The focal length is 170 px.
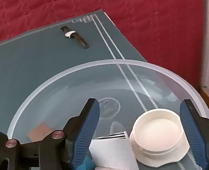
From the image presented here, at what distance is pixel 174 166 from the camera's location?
144 mm

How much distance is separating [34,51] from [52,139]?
388 mm

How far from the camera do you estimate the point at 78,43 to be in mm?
393

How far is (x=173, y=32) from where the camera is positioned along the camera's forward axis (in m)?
0.691

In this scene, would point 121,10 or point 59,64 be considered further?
point 121,10

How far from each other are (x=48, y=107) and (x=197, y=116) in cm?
19.4

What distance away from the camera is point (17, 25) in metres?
0.557

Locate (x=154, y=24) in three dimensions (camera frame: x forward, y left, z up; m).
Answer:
(0.653, -0.207, 0.252)

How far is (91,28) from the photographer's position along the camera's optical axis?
45.3 cm

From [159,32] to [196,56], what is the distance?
301mm

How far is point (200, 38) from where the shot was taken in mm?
744

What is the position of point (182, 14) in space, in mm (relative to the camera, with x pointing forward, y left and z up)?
(647, -347, 312)

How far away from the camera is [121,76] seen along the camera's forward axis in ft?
0.803

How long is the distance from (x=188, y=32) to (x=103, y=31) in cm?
51.0

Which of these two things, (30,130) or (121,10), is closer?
(30,130)

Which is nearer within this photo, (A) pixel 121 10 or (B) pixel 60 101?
(B) pixel 60 101

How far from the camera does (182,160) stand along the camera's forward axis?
5.70 inches

